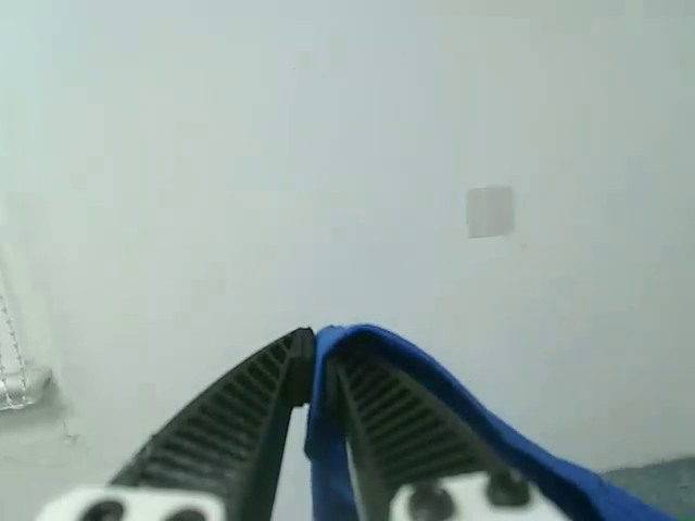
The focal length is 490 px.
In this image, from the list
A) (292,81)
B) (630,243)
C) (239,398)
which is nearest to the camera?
(239,398)

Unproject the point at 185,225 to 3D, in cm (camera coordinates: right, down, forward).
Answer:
(-18.5, -4.3, 56.5)

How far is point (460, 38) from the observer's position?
557 millimetres

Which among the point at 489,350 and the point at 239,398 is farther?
the point at 489,350

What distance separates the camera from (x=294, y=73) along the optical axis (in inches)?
21.57

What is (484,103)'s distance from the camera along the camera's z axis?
22.44 inches

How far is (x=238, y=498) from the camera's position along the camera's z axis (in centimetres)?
7.6

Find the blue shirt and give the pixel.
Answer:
(463, 404)

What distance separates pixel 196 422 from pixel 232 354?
516 millimetres

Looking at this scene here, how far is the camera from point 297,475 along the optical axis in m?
0.62

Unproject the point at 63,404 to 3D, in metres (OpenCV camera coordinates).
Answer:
(-0.337, 0.169, 0.586)

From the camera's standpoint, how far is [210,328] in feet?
1.92

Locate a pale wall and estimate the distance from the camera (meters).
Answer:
[218, 163], 0.557 meters

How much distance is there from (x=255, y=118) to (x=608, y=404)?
56.4 cm

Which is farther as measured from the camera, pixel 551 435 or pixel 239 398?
pixel 551 435

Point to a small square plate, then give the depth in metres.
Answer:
[489,212], 0.590 metres

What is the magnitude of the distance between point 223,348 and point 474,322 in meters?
0.31

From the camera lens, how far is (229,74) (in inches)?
21.35

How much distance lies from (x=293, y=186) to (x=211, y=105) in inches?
4.94

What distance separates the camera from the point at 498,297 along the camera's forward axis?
605 millimetres
